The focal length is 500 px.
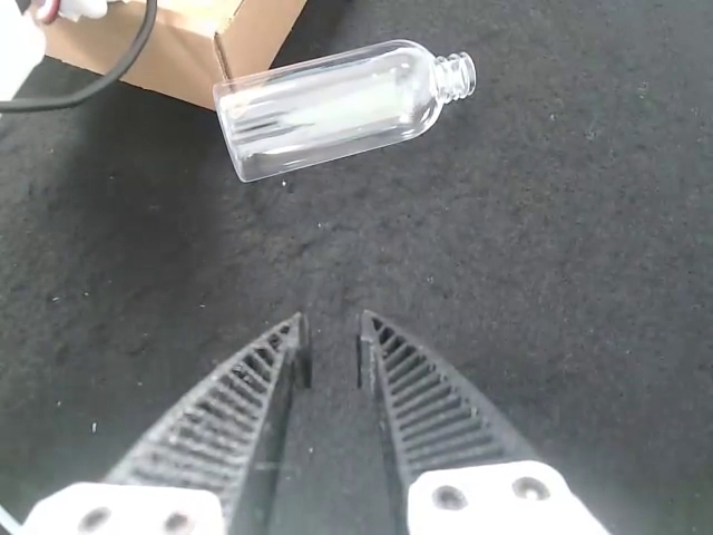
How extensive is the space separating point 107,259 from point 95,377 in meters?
0.050

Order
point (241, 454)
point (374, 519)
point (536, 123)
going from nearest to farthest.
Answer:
point (241, 454) → point (374, 519) → point (536, 123)

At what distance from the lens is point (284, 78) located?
206 mm

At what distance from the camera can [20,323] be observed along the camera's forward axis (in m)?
0.206

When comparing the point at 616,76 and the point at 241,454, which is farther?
the point at 616,76

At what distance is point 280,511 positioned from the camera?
0.591 feet

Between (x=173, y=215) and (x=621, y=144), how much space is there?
0.209 meters

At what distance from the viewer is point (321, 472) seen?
0.185m

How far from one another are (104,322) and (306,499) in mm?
108

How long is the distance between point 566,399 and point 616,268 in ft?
0.202

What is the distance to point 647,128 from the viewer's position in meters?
0.240

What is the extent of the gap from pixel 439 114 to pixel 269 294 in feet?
0.390

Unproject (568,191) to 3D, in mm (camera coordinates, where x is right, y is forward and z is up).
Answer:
(92, 228, 35)

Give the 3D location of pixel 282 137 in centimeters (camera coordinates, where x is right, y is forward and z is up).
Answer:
(-3.5, 21.0, 5.4)

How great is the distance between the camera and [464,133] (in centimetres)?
24.0

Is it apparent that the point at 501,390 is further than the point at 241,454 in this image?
Yes

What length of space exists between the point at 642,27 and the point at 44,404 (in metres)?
0.332

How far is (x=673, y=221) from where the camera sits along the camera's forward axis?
222 millimetres

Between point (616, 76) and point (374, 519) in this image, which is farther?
point (616, 76)

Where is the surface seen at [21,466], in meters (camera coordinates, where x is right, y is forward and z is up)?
(-0.127, 0.185, -0.074)

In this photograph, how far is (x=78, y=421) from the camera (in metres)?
0.191

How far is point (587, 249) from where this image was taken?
217 millimetres

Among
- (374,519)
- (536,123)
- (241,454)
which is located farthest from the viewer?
(536,123)
